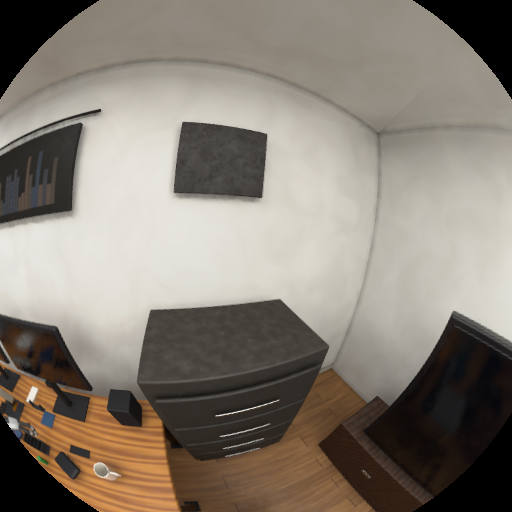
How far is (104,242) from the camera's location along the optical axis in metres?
0.687

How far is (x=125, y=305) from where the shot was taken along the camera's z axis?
0.804m

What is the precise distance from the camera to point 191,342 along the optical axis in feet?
1.978

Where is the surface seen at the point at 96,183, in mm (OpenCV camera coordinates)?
(-785, -357, 593)

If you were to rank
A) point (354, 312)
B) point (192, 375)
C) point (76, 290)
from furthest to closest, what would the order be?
point (354, 312)
point (76, 290)
point (192, 375)

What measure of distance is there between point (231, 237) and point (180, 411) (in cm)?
82.6

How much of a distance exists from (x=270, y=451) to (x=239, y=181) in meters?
1.935

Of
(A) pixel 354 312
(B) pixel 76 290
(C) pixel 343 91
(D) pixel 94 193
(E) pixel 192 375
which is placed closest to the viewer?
(E) pixel 192 375

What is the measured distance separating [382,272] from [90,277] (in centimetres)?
209.1

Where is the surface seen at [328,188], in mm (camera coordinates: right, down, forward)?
(483, -450, 1083)

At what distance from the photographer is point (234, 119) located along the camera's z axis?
2.492ft

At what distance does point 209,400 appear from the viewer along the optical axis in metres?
0.442

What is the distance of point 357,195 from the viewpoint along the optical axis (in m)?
1.202

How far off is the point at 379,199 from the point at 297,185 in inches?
35.28

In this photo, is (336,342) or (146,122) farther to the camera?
(336,342)

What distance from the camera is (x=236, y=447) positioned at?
0.674 m

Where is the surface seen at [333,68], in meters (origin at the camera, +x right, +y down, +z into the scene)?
(0.426, -1.032, 0.538)

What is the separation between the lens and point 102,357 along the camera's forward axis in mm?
793

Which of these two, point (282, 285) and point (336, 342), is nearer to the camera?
point (282, 285)

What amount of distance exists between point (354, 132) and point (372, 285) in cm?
132.5

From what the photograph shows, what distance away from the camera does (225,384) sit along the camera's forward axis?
0.482 meters

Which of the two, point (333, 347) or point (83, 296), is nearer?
point (83, 296)

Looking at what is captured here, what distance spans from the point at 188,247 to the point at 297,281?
72.7 cm
